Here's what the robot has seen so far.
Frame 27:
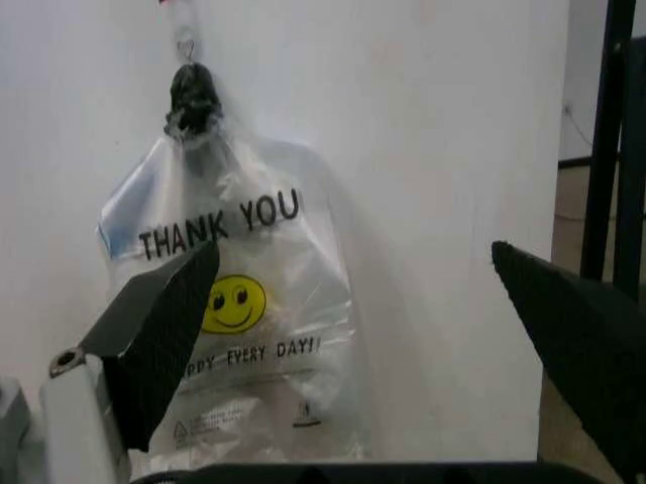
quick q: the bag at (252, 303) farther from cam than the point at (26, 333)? no
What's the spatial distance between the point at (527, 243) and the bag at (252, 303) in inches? 16.2 inches
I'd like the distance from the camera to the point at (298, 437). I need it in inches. 17.2 inches
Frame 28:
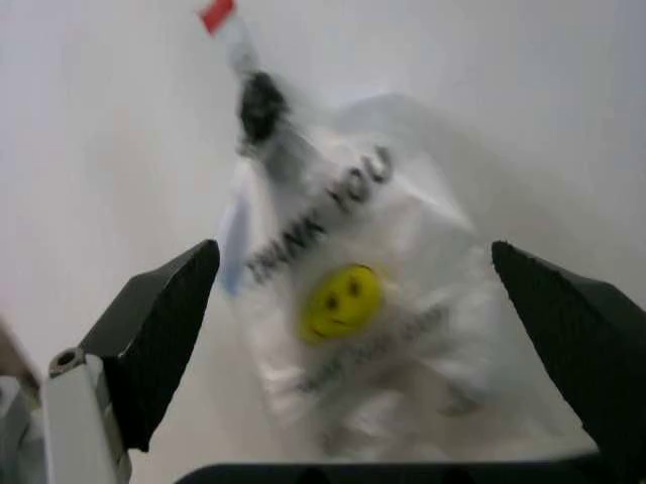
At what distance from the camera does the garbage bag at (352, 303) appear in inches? 16.0 inches
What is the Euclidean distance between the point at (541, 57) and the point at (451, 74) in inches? 3.5 inches
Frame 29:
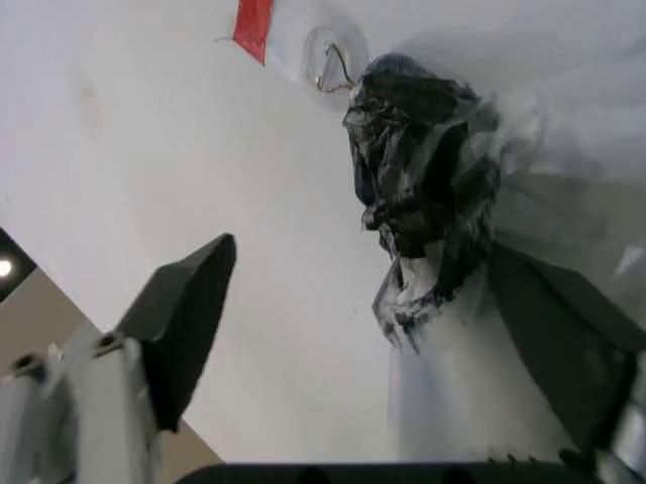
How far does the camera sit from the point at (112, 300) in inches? 24.5 inches
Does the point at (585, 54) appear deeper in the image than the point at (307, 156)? no
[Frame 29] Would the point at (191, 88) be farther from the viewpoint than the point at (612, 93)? yes
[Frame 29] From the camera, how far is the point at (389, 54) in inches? 6.7 inches
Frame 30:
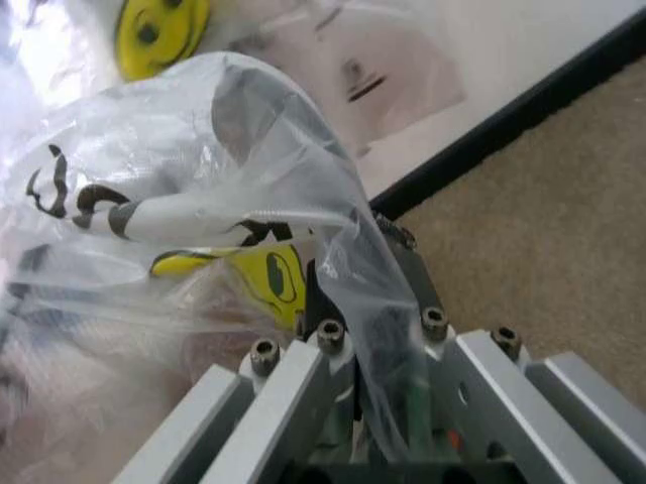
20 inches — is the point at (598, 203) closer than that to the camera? yes
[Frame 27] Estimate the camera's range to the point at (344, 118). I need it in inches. 18.0 inches
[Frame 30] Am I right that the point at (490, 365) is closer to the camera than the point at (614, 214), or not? yes
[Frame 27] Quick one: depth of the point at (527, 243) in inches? 19.3 inches
